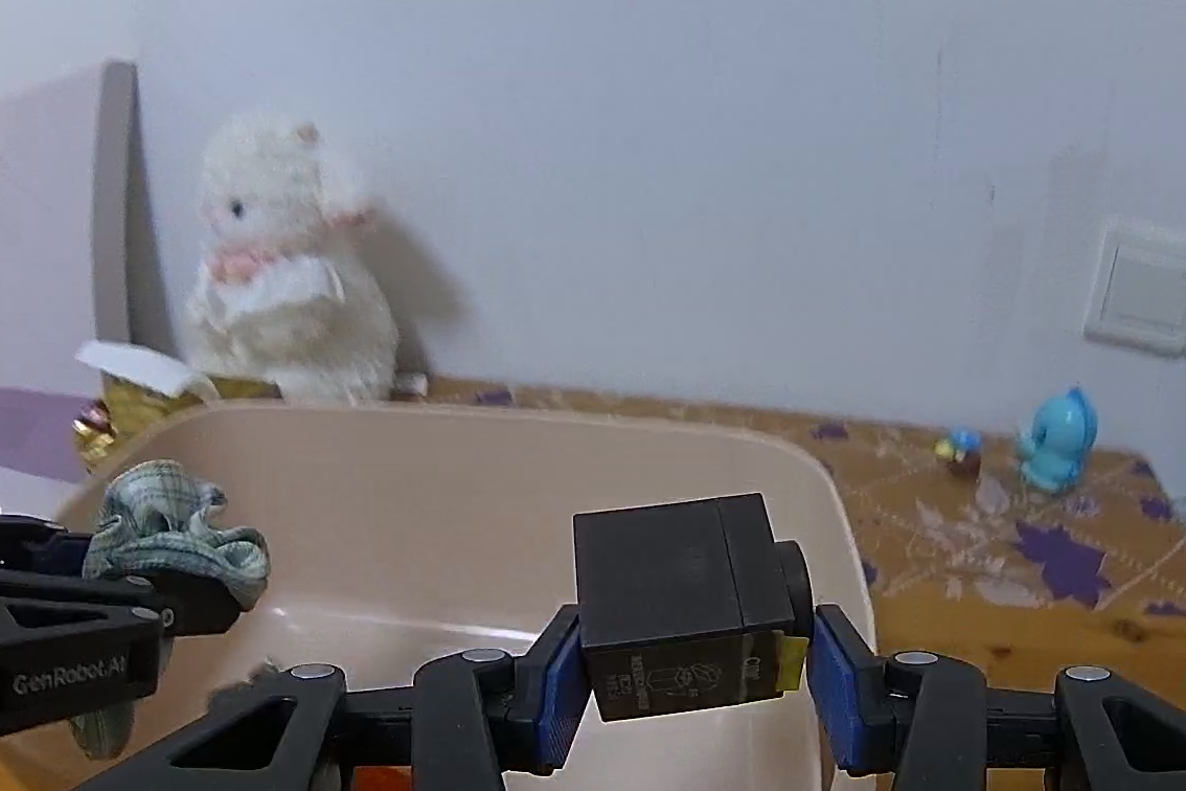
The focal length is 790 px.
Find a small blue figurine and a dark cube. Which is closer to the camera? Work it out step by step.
Small blue figurine: pixel (1052, 449), depth: about 49.0 cm
Dark cube: pixel (686, 609), depth: about 12.4 cm
Compare the depths: 12.4 < 49.0
Answer: dark cube
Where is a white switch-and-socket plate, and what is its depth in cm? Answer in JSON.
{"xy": [1168, 293], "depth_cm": 49.5}
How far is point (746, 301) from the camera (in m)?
0.553
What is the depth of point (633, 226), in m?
0.535
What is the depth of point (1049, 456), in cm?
49.3
